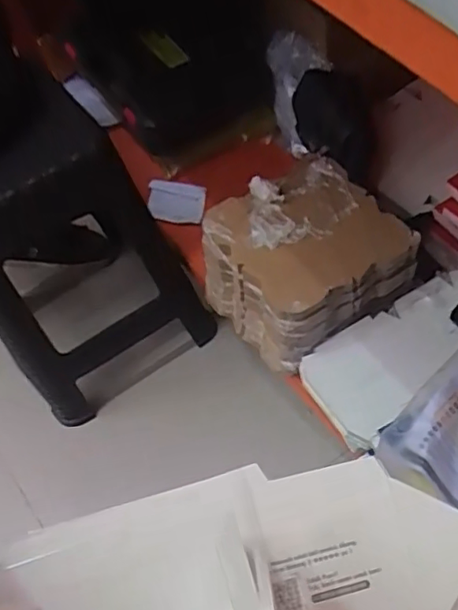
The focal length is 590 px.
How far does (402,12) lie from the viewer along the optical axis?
11.86 inches

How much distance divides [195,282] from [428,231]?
0.43 meters

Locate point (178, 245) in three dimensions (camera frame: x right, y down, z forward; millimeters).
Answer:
(-88, -102, 1163)

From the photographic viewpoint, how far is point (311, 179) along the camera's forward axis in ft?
3.23

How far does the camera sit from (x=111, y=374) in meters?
1.11

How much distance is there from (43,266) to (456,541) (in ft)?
3.97

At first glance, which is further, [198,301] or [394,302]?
[198,301]

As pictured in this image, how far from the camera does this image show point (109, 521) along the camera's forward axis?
381 millimetres

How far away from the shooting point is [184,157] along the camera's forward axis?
1.22 meters

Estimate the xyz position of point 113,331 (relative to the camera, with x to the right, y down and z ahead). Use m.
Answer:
(-0.200, 0.053, 1.094)

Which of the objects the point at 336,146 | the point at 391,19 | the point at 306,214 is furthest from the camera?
the point at 336,146

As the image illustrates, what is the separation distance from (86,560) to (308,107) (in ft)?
3.03

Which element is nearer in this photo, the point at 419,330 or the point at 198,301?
the point at 419,330

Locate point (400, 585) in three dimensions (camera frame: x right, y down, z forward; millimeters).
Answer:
(108, 177, 343)

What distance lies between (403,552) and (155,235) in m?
0.89

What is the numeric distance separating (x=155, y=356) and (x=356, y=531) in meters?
0.86

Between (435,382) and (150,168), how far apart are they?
73.3cm

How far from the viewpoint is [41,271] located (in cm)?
141.6

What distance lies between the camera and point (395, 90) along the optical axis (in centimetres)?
121.7

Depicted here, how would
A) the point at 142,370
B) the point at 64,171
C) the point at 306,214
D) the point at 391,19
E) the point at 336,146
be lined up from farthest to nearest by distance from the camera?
the point at 142,370
the point at 336,146
the point at 306,214
the point at 64,171
the point at 391,19

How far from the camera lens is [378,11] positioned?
1.059 ft

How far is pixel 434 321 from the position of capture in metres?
0.89
